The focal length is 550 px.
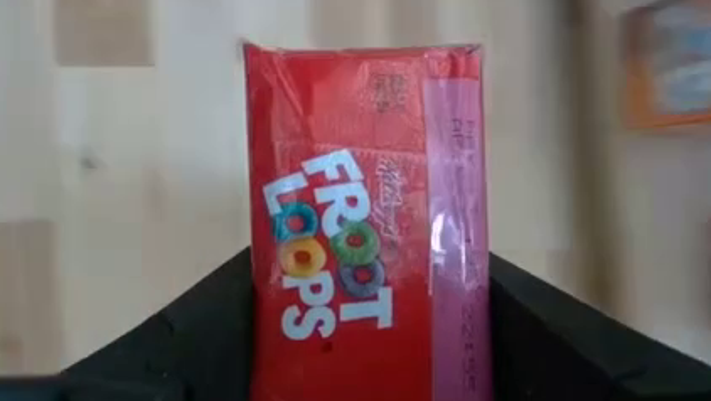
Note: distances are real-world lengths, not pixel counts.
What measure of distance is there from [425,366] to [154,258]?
213 mm

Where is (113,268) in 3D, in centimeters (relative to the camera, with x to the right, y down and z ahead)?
(-11.9, 3.4, 25.9)

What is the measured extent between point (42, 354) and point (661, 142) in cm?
37.2

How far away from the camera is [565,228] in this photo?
1.194 ft

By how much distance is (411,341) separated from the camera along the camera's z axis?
0.280ft

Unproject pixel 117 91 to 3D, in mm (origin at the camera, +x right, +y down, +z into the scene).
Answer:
(-118, -54, 258)

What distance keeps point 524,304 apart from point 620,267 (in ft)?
0.970

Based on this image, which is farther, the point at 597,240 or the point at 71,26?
the point at 597,240

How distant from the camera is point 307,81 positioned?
0.086 m

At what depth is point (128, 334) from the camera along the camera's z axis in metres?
0.065

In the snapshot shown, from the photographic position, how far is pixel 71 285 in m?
0.251

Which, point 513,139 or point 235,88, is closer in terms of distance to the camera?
point 235,88

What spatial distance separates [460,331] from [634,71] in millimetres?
295

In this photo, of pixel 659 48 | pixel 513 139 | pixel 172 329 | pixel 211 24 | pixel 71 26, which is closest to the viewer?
pixel 172 329

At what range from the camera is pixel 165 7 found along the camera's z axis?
10.51 inches

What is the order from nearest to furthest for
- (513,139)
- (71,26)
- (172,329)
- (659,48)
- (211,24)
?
(172,329) < (71,26) < (211,24) < (659,48) < (513,139)

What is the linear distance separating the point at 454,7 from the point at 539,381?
0.296 metres

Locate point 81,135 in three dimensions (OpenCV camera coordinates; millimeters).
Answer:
(-133, -31, 252)

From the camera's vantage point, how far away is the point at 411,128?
0.284 feet

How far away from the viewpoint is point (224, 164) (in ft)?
0.918

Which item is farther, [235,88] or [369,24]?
[369,24]

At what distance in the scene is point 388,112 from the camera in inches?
3.40

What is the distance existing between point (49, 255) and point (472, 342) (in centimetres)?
22.9
